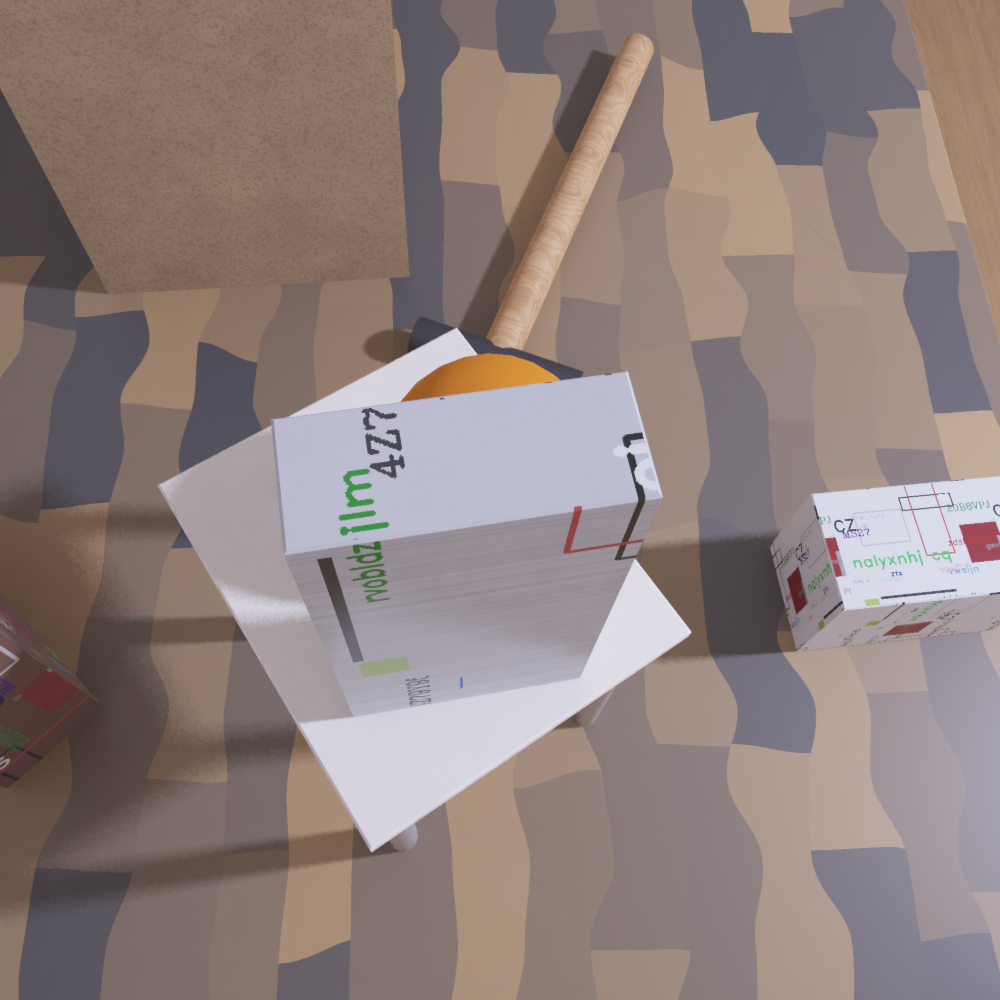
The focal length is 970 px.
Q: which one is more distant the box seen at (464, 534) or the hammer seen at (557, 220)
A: hammer
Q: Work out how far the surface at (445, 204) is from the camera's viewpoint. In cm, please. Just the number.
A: 68.9
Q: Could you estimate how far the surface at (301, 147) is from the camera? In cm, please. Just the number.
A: 54.7
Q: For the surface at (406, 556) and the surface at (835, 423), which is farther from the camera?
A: surface at (835, 423)
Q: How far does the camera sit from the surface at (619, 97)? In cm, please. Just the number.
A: 70.7
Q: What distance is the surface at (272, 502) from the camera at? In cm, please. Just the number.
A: 39.6
